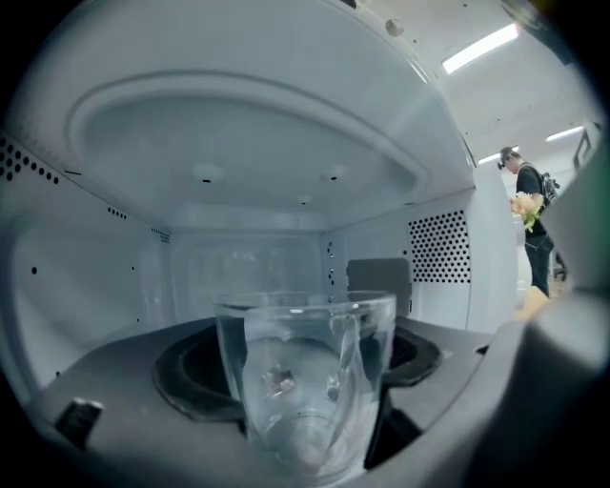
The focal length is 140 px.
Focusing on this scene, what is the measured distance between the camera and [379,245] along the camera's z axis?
0.576 feet

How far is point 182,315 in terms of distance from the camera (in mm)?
183

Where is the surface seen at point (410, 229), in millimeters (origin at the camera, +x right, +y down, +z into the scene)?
(117, -17, 137)

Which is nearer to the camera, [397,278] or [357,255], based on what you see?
[397,278]

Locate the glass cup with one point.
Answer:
(305, 381)

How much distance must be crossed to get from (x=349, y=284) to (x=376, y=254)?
0.076 meters

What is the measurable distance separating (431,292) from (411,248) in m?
0.052

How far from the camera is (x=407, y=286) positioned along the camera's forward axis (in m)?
0.140

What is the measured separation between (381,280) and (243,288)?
23.1 cm

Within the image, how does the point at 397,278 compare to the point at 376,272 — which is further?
the point at 376,272

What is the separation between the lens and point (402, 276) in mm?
146

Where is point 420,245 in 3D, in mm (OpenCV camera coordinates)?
(125, 1, 129)

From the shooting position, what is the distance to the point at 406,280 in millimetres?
141

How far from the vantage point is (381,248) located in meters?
0.173

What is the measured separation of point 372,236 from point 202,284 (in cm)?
28.5

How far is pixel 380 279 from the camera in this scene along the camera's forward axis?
0.174 metres

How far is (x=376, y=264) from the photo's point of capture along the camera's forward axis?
0.180 meters
